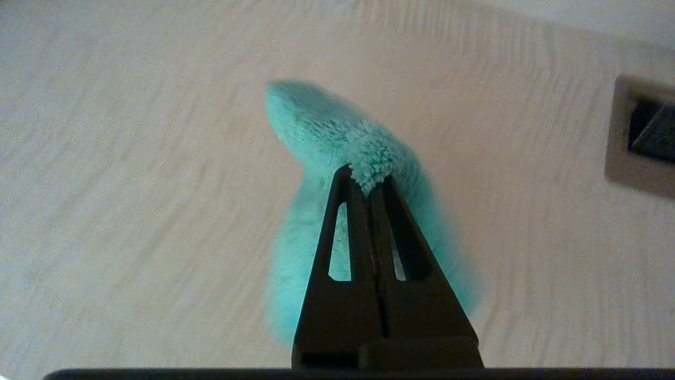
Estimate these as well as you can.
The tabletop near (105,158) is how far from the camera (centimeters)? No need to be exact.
about 36 centimetres
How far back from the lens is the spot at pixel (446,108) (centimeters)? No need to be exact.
about 38 centimetres
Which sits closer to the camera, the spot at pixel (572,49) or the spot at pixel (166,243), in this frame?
the spot at pixel (166,243)
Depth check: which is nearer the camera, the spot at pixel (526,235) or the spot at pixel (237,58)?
the spot at pixel (526,235)
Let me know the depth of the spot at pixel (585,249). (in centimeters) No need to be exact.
about 31 centimetres
